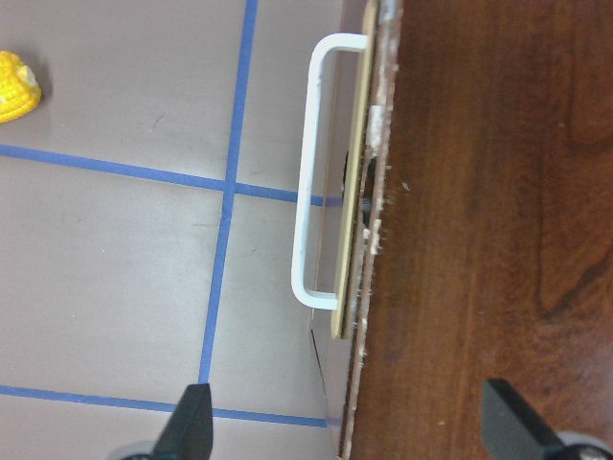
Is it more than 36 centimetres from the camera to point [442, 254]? nope
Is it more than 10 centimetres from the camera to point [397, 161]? yep
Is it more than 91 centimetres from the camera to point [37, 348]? nope
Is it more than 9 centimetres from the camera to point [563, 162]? yep
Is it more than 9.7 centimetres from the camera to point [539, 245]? yep
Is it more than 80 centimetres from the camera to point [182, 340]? nope
